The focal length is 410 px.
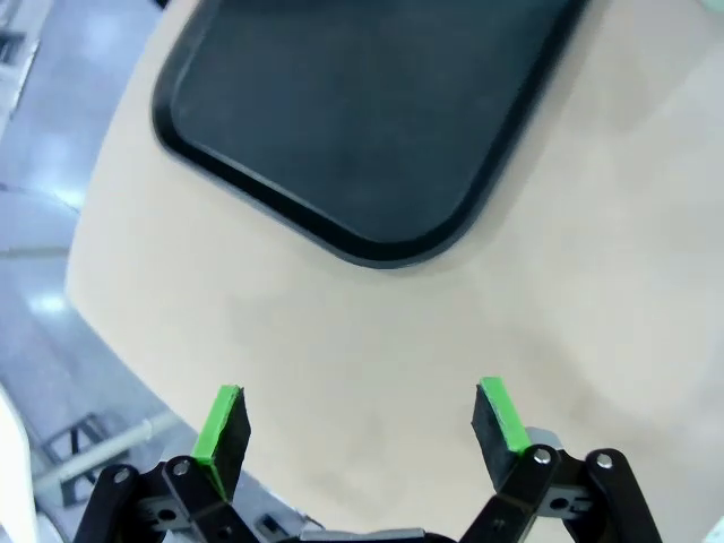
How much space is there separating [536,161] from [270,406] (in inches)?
9.07

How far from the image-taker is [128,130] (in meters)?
0.305

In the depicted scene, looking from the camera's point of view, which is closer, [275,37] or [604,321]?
[604,321]

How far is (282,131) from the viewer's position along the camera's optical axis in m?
0.250

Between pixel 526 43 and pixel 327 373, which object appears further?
pixel 327 373

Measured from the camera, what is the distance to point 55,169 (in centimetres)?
169.0

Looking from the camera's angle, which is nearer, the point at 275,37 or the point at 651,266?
the point at 651,266

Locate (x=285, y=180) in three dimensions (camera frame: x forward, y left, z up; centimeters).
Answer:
(25.1, 4.8, 6.2)

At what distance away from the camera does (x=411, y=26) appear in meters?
0.219

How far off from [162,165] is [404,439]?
10.60 inches

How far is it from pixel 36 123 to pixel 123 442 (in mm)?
2111

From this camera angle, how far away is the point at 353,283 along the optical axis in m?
0.245

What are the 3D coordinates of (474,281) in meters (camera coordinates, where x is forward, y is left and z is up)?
(0.222, -0.063, -0.001)

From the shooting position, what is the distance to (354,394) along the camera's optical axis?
249mm

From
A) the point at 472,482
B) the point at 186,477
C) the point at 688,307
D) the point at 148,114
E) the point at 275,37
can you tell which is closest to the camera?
the point at 186,477

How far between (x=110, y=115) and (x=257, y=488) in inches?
66.83

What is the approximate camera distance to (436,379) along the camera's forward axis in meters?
0.232

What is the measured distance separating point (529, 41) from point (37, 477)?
990 mm

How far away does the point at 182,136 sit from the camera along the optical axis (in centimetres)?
27.8

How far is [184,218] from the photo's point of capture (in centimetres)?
28.4

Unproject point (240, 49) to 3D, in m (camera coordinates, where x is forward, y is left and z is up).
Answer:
(0.259, 0.089, 0.168)

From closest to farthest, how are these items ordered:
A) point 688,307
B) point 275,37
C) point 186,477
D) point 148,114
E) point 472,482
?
point 186,477, point 688,307, point 472,482, point 275,37, point 148,114
